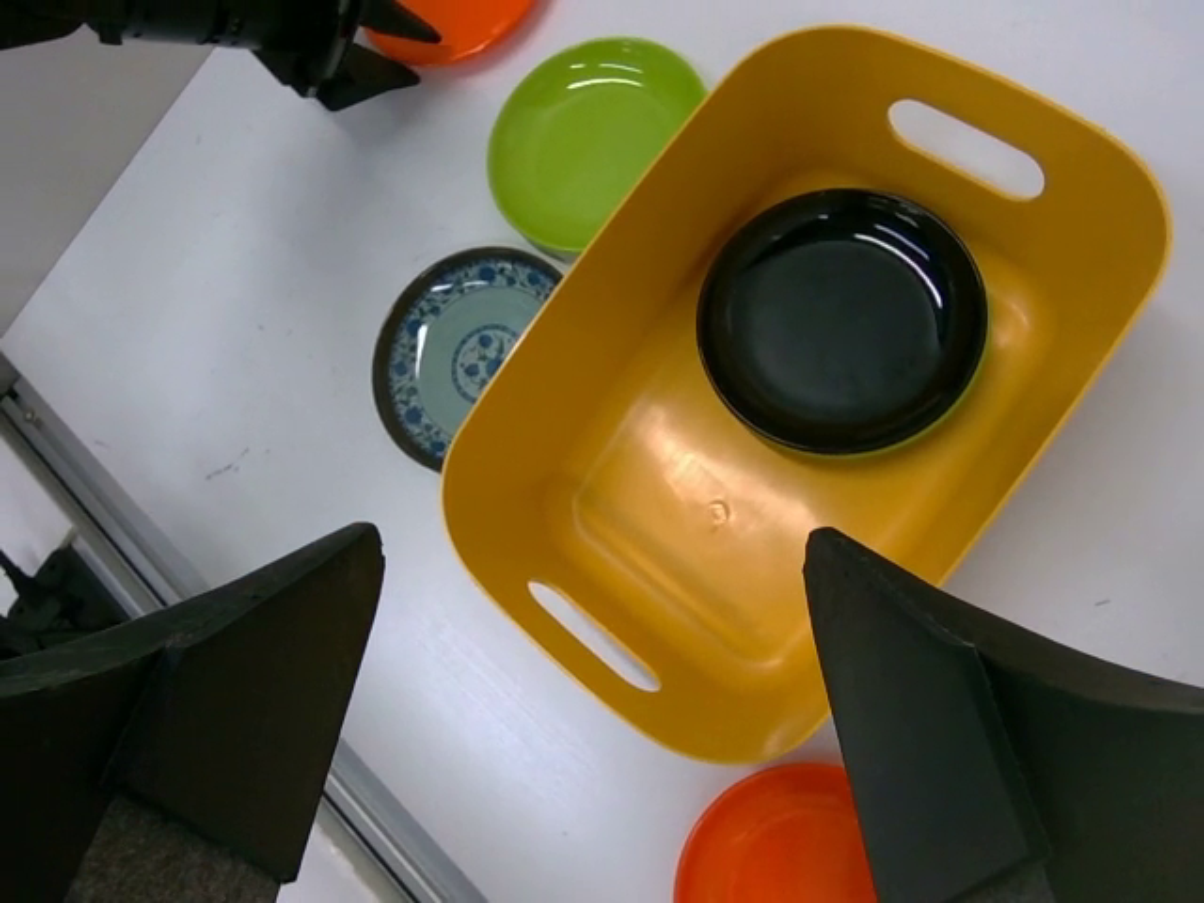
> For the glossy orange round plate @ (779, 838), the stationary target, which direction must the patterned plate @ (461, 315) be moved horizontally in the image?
Right
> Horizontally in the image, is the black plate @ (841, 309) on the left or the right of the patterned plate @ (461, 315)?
Right
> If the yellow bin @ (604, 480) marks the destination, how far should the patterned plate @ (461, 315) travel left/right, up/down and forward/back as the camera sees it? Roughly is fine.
0.10 m right, 0.11 m down and 0.05 m back
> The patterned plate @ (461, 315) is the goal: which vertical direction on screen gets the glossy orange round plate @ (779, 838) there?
Up
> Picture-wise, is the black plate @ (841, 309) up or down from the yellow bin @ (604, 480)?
Up
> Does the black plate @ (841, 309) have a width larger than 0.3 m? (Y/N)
N
